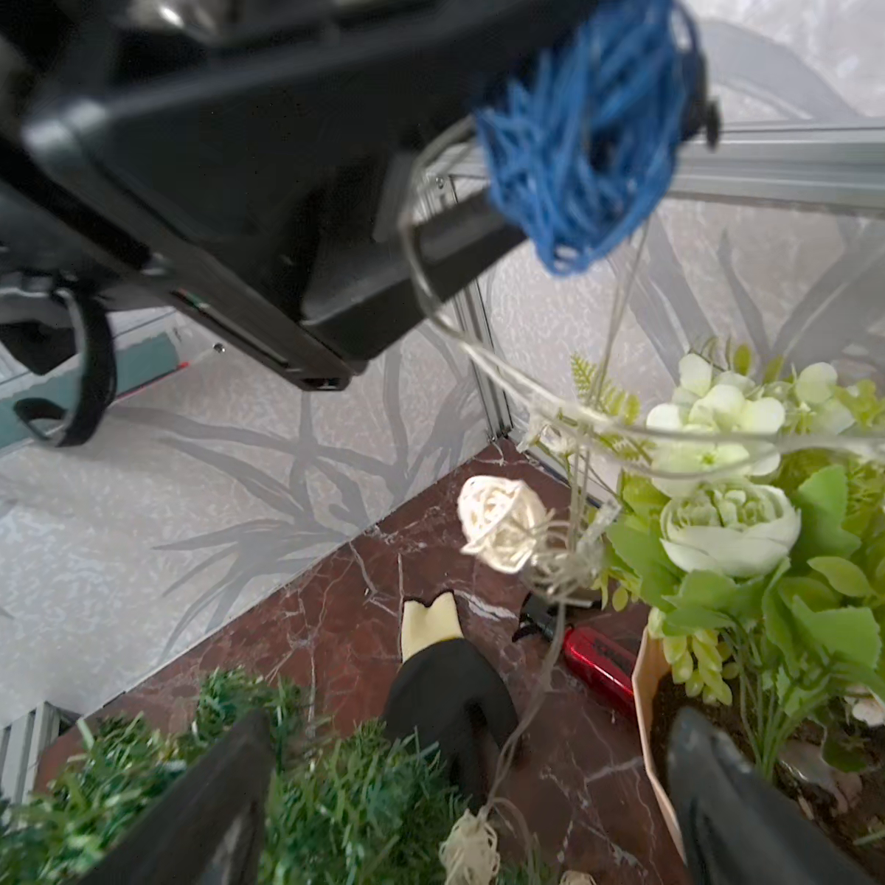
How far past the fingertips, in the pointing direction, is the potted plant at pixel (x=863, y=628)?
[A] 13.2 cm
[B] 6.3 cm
[B] 6.3 cm
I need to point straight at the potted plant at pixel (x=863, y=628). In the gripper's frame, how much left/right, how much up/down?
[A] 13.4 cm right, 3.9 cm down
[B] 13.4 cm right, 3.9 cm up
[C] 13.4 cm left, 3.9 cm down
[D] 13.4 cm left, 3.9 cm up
[A] 13.4 cm right, 3.9 cm down
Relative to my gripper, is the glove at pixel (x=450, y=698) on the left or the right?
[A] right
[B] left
[B] left
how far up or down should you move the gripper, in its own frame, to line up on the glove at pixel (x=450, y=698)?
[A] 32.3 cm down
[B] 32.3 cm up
[A] 32.3 cm down
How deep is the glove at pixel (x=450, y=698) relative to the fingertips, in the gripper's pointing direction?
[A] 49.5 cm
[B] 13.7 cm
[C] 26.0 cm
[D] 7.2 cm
[C] 26.0 cm
